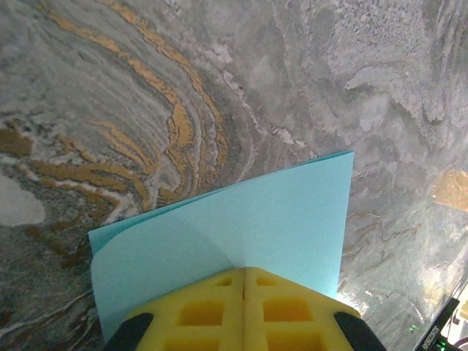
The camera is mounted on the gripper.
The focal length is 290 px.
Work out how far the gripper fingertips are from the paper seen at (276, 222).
2 cm
